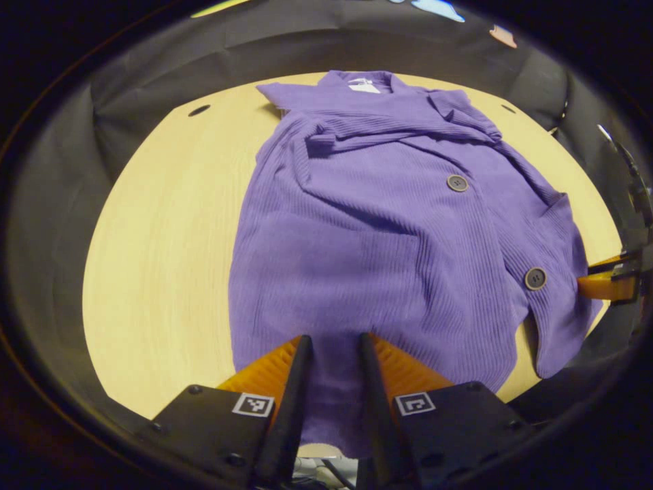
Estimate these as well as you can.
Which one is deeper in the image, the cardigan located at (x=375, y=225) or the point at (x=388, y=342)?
cardigan located at (x=375, y=225)
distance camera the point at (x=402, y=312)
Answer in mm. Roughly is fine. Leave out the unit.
136
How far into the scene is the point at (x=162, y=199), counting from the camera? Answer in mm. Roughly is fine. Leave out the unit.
214
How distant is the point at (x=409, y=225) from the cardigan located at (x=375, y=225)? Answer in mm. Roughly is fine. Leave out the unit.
26
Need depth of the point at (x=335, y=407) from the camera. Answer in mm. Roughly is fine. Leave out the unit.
104
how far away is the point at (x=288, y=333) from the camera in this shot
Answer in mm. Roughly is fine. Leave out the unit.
137
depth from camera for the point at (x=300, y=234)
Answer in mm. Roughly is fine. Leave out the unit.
166
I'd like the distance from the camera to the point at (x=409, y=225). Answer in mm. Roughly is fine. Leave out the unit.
156
